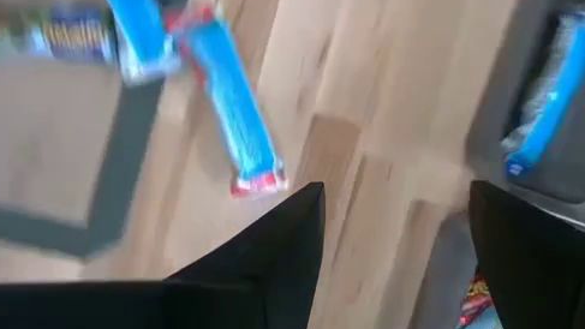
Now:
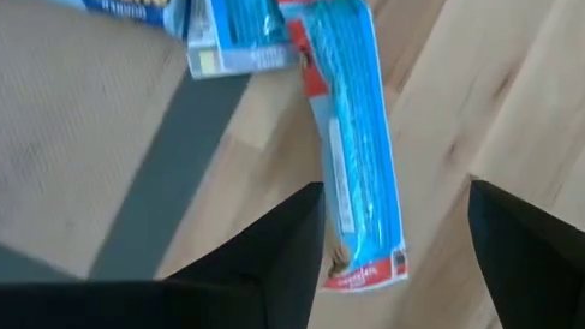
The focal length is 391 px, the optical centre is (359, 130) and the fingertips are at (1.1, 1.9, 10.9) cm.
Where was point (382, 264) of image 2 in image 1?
[268, 176]
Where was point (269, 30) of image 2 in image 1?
[168, 48]
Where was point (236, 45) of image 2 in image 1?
[148, 59]
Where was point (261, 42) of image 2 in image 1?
[164, 57]
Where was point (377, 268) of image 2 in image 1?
[265, 178]
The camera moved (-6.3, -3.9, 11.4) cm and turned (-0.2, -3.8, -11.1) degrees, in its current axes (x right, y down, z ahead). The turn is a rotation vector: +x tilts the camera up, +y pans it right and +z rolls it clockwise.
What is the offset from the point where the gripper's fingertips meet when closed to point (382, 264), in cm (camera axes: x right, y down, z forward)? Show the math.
Match in image 1: (268, 176)
Lens distortion: small
With the camera's turn undone = (268, 176) rotated by (0.2, 3.8, 11.1) degrees = (288, 158)
Parallax in y = 158 − 264 = -106 px
Pixels from centre = 158 − 130 = 28 px
Depth = (focal length × move down − pixels from centre × move ahead) / parallax = (391 × (-3.9) − 28 × 11.4) / (-106) = (-1524.9 − 319.2) / (-106) = -1844.1 / (-106) = 17.4 cm
Right of the camera = (x − centre x) × depth / focal length = (382 − 359) × 17.4 / 391 = 1.0 cm
Down from the camera = (y − centre y) × depth / focal length = (264 − 130) × 17.4 / 391 = 6.0 cm
From the fingertips = (right, down, depth) − fingertips = (1.0, 6.0, 17.4) − (1.1, 1.9, 10.9) = (-0.1, 4.1, 6.5) cm
If I closed now, would that point be between the fingertips? no
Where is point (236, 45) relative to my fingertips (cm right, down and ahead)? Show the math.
Match in image 1: (148, 59)
Lens distortion: small
With the camera's turn undone = (148, 59) rotated by (0.2, 3.8, 11.1) degrees = (197, 24)
Parallax in x = 197 − 236 = -39 px
Pixels from centre = 197 − 359 = -162 px
Depth = (focal length × move right − pixels from centre × move ahead) / parallax = (391 × (-6.3) − (-162) × 11.4) / (-39) = (-2463.3 − (-1846.8)) / (-39) = -616.5 / (-39) = 15.8 cm
Right of the camera = (x − centre x) × depth / focal length = (236 − 359) × 15.8 / 391 = -5.0 cm
Down from the camera = (y − centre y) × depth / focal length = (45 − 130) × 15.8 / 391 = -3.4 cm
From the fingertips = (right, down, depth) − fingertips = (-5.0, -3.4, 15.8) − (1.1, 1.9, 10.9) = (-6.1, -5.3, 4.9) cm
If I closed now, would that point be between the fingertips? no
